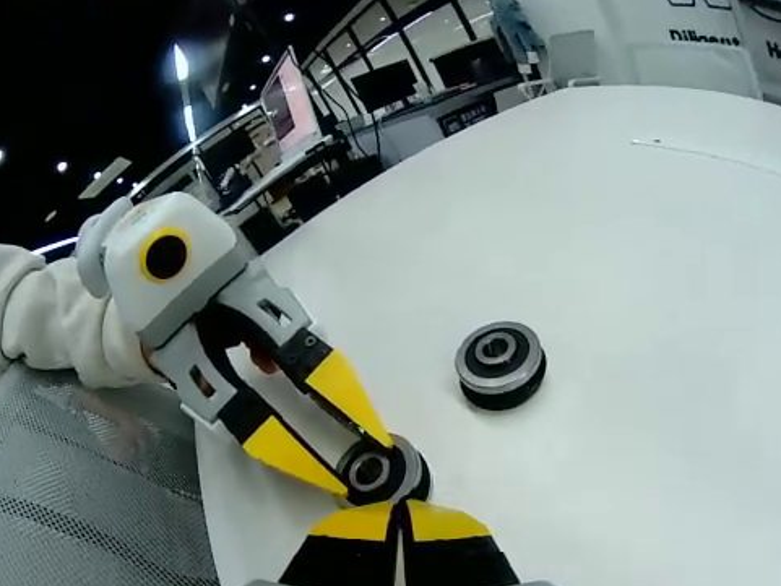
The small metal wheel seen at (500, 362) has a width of 4.1 cm.
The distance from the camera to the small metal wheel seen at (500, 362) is 14.8 cm.
